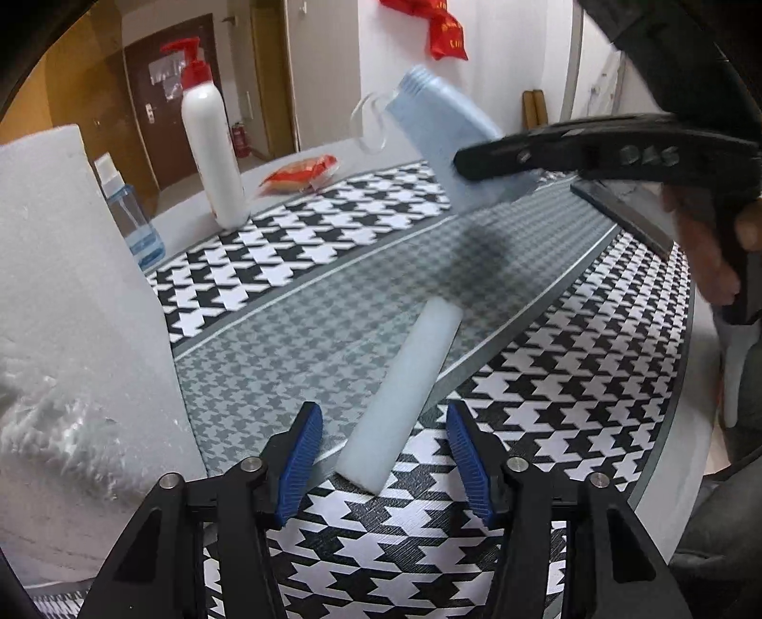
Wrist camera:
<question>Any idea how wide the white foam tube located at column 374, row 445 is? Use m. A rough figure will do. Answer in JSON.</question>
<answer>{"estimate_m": 0.02}</answer>
